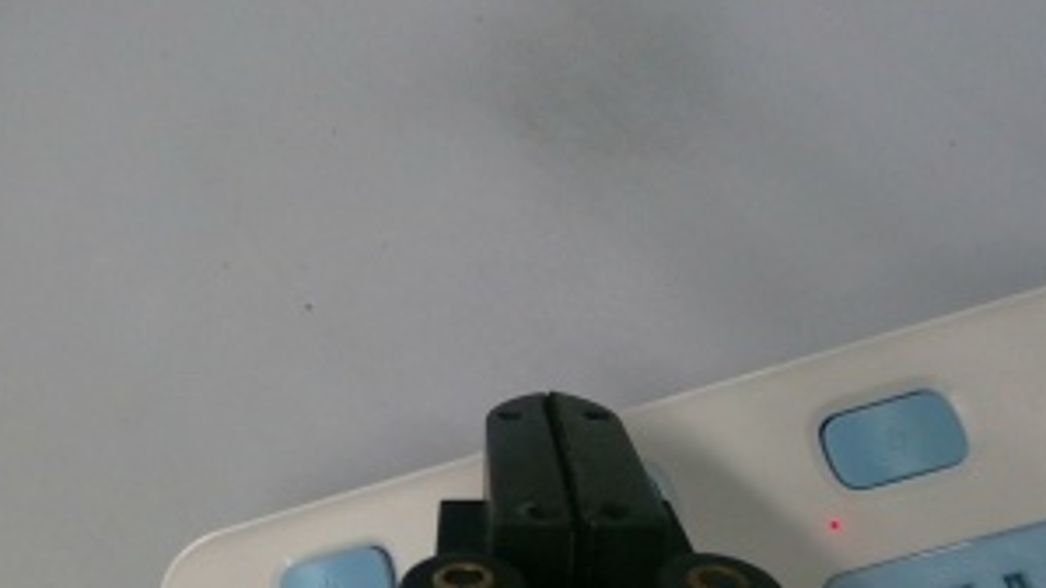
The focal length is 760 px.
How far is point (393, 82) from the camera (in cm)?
18.4
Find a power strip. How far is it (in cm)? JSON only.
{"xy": [1002, 421], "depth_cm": 10.4}
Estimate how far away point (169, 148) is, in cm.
19.4
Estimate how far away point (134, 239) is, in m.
0.187
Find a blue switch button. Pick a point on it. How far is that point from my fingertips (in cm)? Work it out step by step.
Where the fingertips would meet: at (527, 443), depth ~ 11.2 cm
Blue switch button: at (893, 442), depth ~ 10.6 cm
Ahead = object depth - fingertip depth = 10.6 - 11.2 = -0.6 cm
Right of the fingertips ~ 5.1 cm
Down from the fingertips ~ 0.0 cm
Distance = sqrt(ahead**2 + right**2 + down**2) = sqrt((-0.6)**2 + 5.1**2 + 0.0**2) = 5.1 cm
